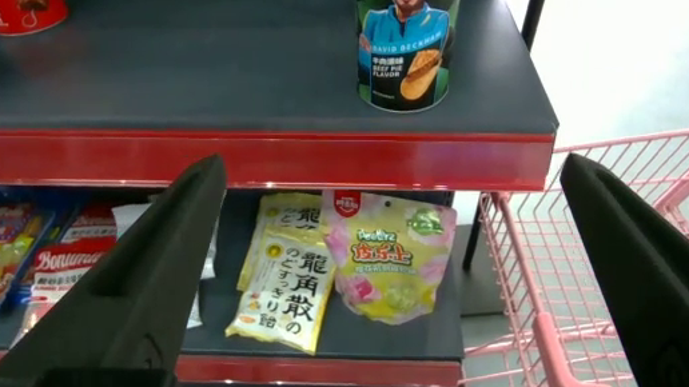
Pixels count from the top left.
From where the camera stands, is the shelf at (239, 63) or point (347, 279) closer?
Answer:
The shelf at (239, 63)
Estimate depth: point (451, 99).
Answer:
Approx. 0.304 m
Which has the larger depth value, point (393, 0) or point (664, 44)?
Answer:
Point (664, 44)
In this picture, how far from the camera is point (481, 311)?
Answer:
Approx. 1.161 m
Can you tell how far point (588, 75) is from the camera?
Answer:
Approx. 2.040 m
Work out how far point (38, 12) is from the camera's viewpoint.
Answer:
Approx. 0.402 m
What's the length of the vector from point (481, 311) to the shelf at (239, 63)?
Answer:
Approx. 1.012 m
